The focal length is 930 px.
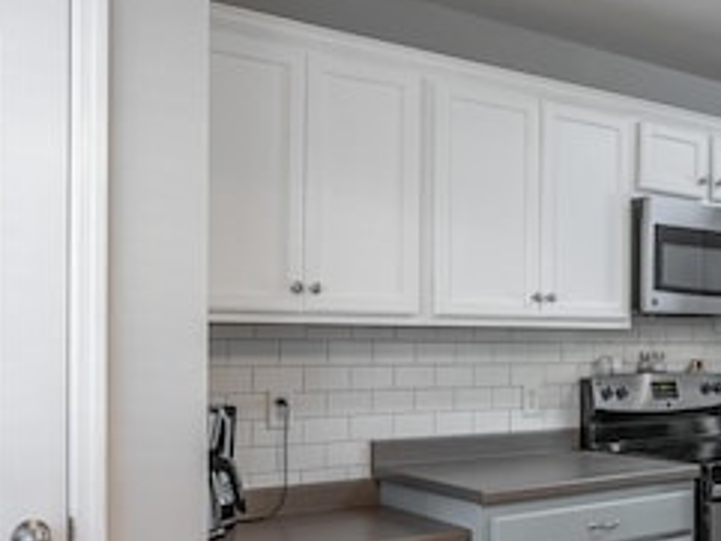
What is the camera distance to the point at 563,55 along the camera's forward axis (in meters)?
3.63

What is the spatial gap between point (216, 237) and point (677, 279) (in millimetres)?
1692

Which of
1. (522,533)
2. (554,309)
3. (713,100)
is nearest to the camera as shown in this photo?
(522,533)

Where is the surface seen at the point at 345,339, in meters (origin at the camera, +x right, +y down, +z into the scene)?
(-0.03, 0.23, 3.05)

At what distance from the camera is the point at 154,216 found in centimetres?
209

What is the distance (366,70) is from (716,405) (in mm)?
2031

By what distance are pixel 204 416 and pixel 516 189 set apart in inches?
54.7

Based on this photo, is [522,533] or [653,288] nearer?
[522,533]

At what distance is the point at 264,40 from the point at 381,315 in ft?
2.73

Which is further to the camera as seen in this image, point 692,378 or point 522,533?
point 692,378

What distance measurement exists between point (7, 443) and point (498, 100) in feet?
5.95

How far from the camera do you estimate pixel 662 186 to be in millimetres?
3363

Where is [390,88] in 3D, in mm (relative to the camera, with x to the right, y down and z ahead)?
(107, -545, 2868)

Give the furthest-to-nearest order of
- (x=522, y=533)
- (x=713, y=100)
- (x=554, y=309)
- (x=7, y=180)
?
(x=713, y=100) → (x=554, y=309) → (x=522, y=533) → (x=7, y=180)

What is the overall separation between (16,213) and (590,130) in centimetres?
197

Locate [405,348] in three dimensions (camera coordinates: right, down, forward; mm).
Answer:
(163, 264, 3143)

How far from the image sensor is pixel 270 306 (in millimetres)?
2641

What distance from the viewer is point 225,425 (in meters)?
2.57

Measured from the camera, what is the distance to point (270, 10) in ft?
10.1

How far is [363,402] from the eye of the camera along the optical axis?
3071 millimetres

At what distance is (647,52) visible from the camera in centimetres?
372

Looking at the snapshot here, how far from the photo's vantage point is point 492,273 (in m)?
3.00
